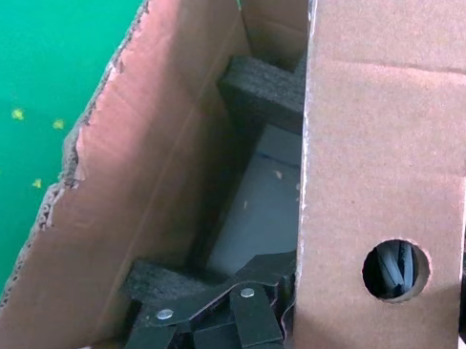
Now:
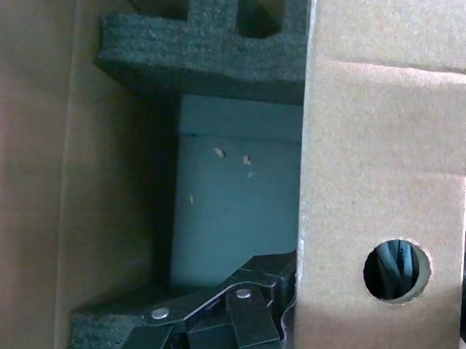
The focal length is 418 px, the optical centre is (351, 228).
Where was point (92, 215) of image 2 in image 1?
[174, 191]
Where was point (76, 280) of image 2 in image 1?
[147, 235]
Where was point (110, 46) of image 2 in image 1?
[233, 76]
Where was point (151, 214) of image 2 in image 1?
[207, 208]
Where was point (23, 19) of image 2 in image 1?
[193, 44]
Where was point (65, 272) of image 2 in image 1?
[143, 225]
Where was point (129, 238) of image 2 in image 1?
[187, 220]
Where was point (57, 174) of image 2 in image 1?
[168, 151]
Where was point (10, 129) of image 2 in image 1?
[158, 110]
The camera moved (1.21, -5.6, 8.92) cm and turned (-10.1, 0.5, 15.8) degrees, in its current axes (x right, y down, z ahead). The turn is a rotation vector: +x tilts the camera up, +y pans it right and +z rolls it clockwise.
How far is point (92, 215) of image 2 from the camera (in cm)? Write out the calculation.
In image 1: (174, 191)
Lens distortion: small
With the camera's turn undone = (174, 191) rotated by (10.1, -0.5, -15.8) degrees = (152, 168)
Parallax in x = 152 − 92 = 60 px
Pixels from centre = 152 − 351 = -199 px
Depth = (focal length × move right − pixels from centre × move ahead) / parallax = (418 × 1.21 − (-199) × 8.92) / 60 = (505.78 − (-1775.08)) / 60 = 2280.86 / 60 = 38.0 cm
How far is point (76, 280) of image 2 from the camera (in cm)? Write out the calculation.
In image 1: (147, 235)
Lens distortion: small
With the camera's turn undone = (147, 235) rotated by (10.1, -0.5, -15.8) degrees = (142, 218)
Parallax in x = 142 − 76 = 66 px
Pixels from centre = 142 − 351 = -209 px
Depth = (focal length × move right − pixels from centre × move ahead) / parallax = (418 × 1.21 − (-209) × 8.92) / 66 = (505.78 − (-1864.28)) / 66 = 2370.06 / 66 = 35.9 cm
